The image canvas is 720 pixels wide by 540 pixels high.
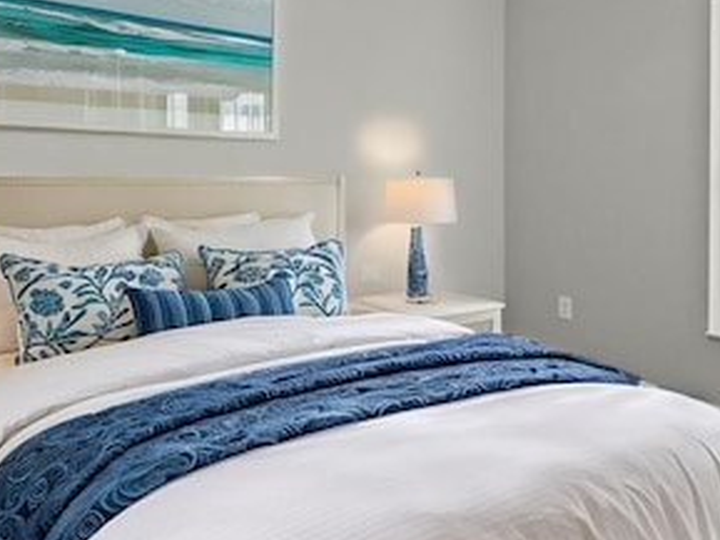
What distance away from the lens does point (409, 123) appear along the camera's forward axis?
4.66 metres

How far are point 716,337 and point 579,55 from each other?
1609 millimetres

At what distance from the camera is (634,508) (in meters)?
1.85

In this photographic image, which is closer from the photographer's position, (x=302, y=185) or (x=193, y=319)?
(x=193, y=319)

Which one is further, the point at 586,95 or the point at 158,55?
the point at 586,95

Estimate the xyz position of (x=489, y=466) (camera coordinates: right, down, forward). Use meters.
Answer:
(0.26, 0.39, 1.80)

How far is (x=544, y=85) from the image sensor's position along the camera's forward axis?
4884 mm

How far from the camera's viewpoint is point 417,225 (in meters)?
4.32

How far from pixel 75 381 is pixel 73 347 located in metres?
0.55

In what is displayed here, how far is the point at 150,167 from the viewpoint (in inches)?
144

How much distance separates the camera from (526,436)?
1.99 m

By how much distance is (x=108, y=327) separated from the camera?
2.81m

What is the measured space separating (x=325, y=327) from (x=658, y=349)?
2.32 m

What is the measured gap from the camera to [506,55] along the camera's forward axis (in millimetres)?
5088

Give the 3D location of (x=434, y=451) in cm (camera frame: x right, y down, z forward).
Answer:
(15, 37, 185)

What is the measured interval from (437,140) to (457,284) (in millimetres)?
820

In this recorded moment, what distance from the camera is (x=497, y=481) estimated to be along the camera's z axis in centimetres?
174

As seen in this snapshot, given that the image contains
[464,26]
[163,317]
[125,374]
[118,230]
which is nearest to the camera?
[125,374]

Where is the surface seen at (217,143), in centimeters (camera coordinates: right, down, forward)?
(-63, -57, 387)

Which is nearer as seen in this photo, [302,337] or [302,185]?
[302,337]

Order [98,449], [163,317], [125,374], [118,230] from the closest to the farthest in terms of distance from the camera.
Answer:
[98,449] < [125,374] < [163,317] < [118,230]

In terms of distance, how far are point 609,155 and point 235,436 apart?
3.30m

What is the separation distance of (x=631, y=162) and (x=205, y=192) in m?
2.19
